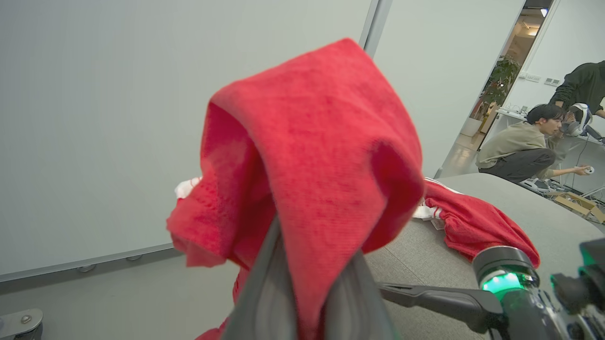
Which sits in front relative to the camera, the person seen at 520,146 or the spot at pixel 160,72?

the spot at pixel 160,72

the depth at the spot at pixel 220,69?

about 486 millimeters

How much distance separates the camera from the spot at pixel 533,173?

about 1814 millimeters

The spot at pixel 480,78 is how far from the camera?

about 1133 millimeters

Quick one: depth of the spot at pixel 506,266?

about 167 millimeters

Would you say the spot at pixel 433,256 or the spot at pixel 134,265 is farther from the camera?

the spot at pixel 134,265

